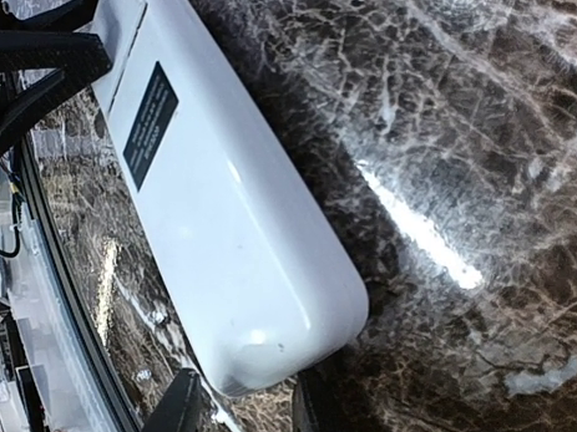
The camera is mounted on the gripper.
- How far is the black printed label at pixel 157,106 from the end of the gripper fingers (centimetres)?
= 7.5
